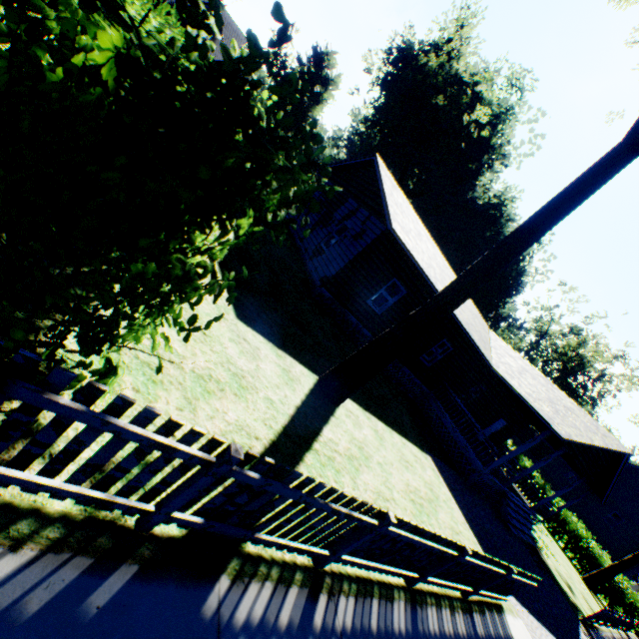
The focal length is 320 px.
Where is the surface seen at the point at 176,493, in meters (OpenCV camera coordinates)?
(-1.23, 1.50, 2.75)

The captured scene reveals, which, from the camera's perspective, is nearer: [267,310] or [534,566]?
[267,310]

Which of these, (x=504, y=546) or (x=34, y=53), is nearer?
(x=34, y=53)

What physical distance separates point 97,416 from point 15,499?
43.3 inches

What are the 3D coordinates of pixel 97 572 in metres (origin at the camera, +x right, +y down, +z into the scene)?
(-1.67, 1.90, 2.40)

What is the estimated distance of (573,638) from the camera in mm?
11531

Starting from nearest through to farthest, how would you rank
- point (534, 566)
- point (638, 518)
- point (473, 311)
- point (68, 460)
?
point (68, 460) → point (534, 566) → point (473, 311) → point (638, 518)

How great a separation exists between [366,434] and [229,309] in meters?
5.14

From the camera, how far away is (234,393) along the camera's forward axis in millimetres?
5398

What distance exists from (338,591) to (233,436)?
2424mm

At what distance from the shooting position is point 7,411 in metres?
2.21

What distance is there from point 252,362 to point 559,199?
308 inches

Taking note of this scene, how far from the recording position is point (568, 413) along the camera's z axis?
51.7 ft

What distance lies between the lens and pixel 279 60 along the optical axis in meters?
57.7

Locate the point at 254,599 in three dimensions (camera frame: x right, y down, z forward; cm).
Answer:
(-66, 281, 320)

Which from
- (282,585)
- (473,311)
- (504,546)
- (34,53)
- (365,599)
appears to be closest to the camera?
(34,53)

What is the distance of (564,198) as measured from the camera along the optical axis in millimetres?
7266

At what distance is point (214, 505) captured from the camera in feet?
10.0

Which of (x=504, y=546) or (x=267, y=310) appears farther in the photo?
(x=504, y=546)

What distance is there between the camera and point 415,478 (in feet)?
32.0

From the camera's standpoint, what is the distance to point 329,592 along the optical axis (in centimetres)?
402

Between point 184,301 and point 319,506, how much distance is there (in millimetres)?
2744

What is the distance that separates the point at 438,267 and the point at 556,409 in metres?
8.86
